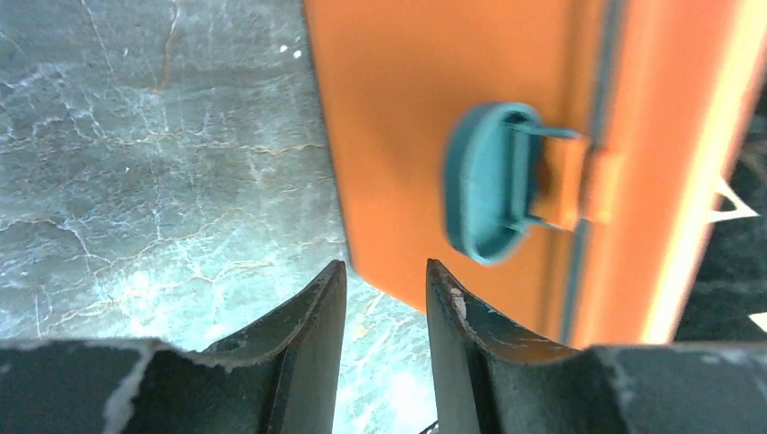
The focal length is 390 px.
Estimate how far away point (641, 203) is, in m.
0.11
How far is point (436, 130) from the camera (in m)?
0.14
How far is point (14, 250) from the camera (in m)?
0.12
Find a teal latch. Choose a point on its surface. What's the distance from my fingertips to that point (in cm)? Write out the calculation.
Where the fingertips would meet: at (384, 267), depth ≈ 14.9 cm
Teal latch: at (488, 181), depth ≈ 11.4 cm
Forward = object depth − fingertip depth = 11.4 − 14.9 = -3.5 cm
Right of the fingertips ≈ 3.1 cm
Down from the fingertips ≈ -2.9 cm
Distance = √(forward² + right² + down²) = √((-3.5)² + 3.1² + (-2.9)²) = 5.5 cm
